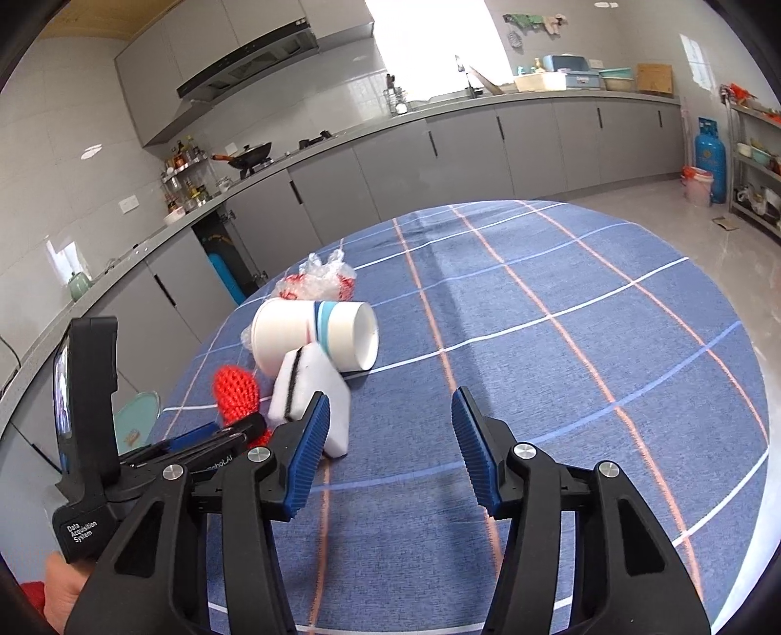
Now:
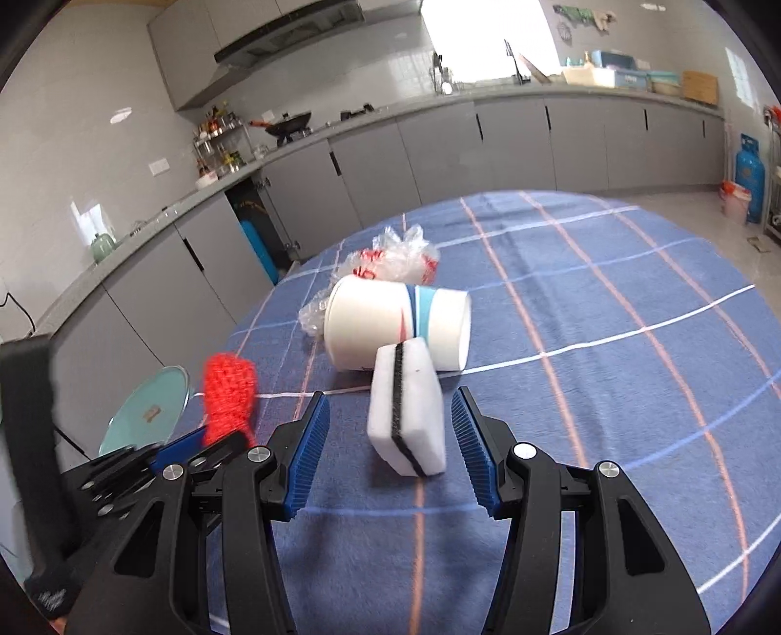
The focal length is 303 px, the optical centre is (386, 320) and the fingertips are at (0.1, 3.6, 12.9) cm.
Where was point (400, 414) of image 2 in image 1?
[291, 402]
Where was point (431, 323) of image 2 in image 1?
[329, 330]
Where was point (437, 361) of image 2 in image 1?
[339, 363]
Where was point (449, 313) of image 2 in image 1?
[344, 321]
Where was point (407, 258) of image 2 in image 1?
[323, 278]
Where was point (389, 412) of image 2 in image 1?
[284, 401]
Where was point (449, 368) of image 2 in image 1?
[352, 368]
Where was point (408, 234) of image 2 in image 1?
[331, 258]
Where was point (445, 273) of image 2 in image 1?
[370, 288]
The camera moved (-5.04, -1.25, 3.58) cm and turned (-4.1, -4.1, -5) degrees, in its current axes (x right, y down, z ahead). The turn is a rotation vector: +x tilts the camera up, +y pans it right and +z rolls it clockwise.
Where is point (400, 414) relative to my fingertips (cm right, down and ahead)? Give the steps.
In image 1: (291, 402)
Lens distortion: too large to triangulate
Estimated depth ~ 12.8 cm
Right of the camera = (x - centre x) * depth / focal length = (400 - 386) * 12.8 / 303 = 0.6 cm
Down from the camera = (y - centre y) * depth / focal length = (414 - 320) * 12.8 / 303 = 4.0 cm
Offset = (right, down, depth) - fingertips = (0.6, 4.0, 12.8) - (0.1, 3.6, 12.9) = (0.5, 0.4, -0.1) cm
Between the fingers? yes
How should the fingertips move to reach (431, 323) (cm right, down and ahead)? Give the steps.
In image 1: (329, 330)
Lens distortion: small
Corrected for the turn = (329, 330) rotated by (4.1, 4.1, 5) degrees = (351, 304)
Shift in x = 351 - 431 = -80 px
Pixels from centre = 351 - 386 = -35 px
Depth = (focal length * move right - pixels from centre * move ahead) / shift = (303 * (-5.04) - (-35) * 3.58) / (-80) = (-1527.12 - (-125.3)) / (-80) = -1401.82 / (-80) = 17.5 cm
Right of the camera = (x - centre x) * depth / focal length = (431 - 386) * 17.5 / 303 = 2.6 cm
Down from the camera = (y - centre y) * depth / focal length = (323 - 320) * 17.5 / 303 = 0.2 cm
Offset = (right, down, depth) - fingertips = (2.6, 0.2, 17.5) - (0.1, 3.6, 12.9) = (2.5, -3.4, 4.6) cm
Between the fingers? no
